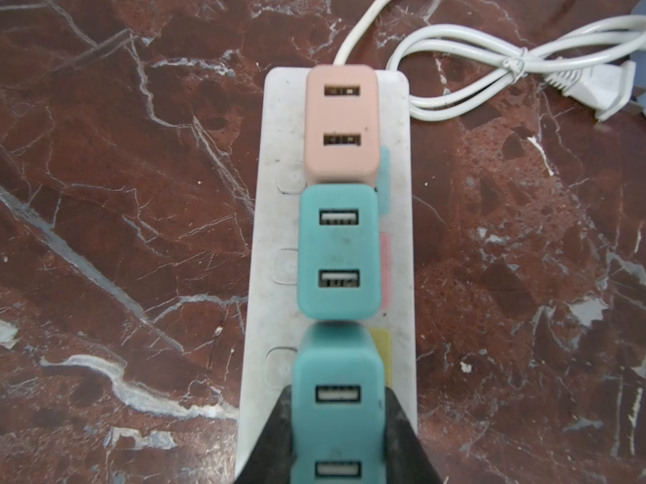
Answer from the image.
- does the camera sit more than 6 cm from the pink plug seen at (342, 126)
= yep
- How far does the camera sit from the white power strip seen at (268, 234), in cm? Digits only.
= 13.3
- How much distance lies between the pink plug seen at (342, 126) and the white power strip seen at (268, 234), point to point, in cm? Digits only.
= 6.2
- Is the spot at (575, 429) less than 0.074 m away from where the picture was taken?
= nope
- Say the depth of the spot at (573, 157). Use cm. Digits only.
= 16.7
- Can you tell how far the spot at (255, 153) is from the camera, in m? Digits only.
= 0.175
